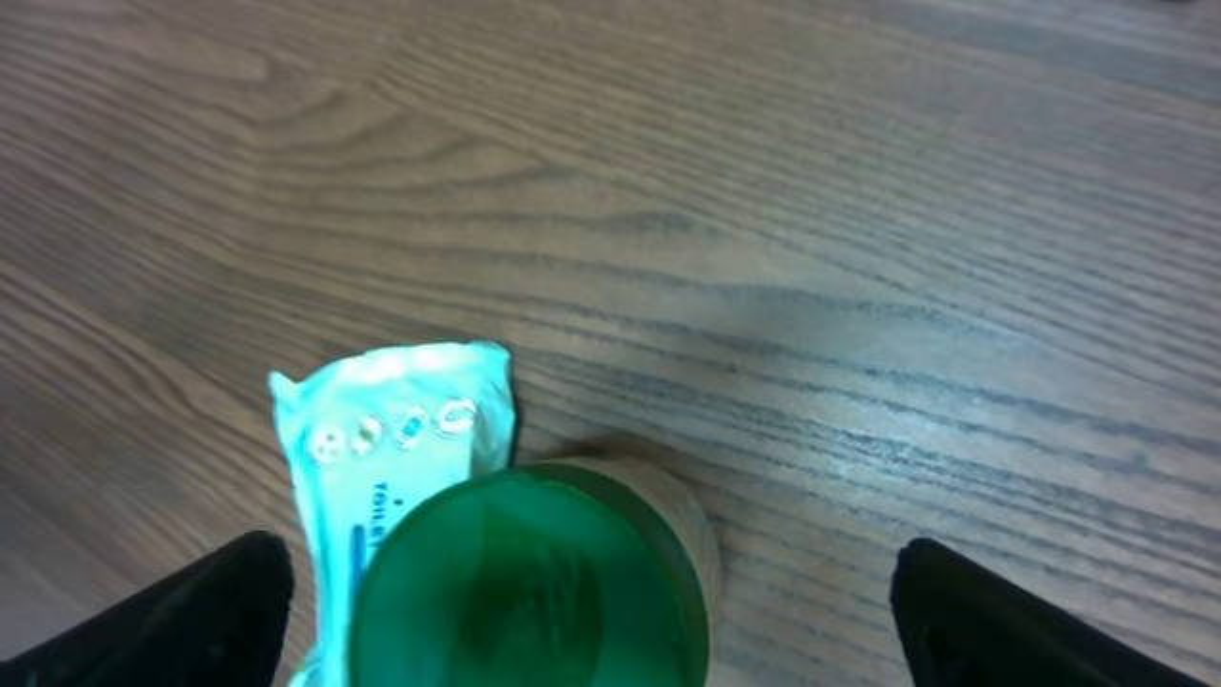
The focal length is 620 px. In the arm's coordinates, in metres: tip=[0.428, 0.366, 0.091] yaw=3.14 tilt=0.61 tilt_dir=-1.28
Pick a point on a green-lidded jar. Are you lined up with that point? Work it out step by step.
Green-lidded jar: pixel (525, 584)
Going straight down, the gripper lands at: (619, 552)
Offset right in the picture ≈ -0.017 m
Offset up in the picture ≈ -0.007 m
Picture right, in the arm's axes = (cos(yaw), sin(yaw)) = (cos(3.14), sin(3.14)) = (-1.000, 0.002)
Picture up, in the arm's axes = (-sin(yaw), cos(yaw)) = (-0.002, -1.000)
Move = offset right × picture right + offset up × picture up = -0.017 × (-1.000, 0.002) + (-0.007) × (-0.002, -1.000) = (0.017, 0.007) m
New position = tip + move = (0.428, 0.366) + (0.017, 0.007) = (0.445, 0.373) m
Distance to move = √(0.017² + 0.007²) = 0.018 m
Lined up (within 0.02 m)? 0.018 < 0.02, so yes
